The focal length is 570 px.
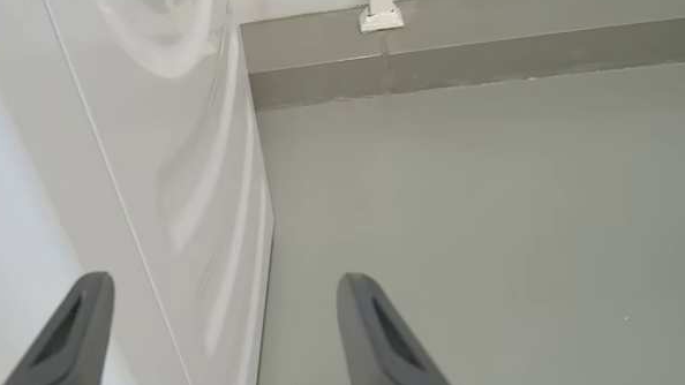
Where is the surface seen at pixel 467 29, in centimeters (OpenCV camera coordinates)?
(20.8, -28.2, 109.6)

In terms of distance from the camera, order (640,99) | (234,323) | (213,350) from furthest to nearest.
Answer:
(640,99) → (234,323) → (213,350)

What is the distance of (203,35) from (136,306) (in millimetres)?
264

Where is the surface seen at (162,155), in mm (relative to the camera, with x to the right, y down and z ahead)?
(-104, -22, 317)

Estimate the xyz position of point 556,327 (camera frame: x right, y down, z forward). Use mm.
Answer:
(208, 137, 618)

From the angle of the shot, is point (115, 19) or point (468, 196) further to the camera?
point (468, 196)

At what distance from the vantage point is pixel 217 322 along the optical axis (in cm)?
41.4

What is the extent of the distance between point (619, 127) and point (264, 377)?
63.8cm

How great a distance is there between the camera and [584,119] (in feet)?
3.090

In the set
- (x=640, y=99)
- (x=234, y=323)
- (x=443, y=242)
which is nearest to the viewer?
(x=234, y=323)

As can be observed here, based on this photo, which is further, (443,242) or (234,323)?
(443,242)

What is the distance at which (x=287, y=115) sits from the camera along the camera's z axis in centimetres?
105.1

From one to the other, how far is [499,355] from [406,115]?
1.649 feet

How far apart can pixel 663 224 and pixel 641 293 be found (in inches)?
4.85

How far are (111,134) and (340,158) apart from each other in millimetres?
674

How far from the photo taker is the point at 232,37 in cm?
58.2

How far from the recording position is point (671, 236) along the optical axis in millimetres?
720

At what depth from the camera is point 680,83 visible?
1.001 m

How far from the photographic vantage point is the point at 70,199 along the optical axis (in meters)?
0.202

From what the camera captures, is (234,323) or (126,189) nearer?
(126,189)

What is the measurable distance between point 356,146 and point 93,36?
2.329 feet

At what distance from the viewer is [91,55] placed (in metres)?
0.233

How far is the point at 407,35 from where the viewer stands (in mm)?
1106
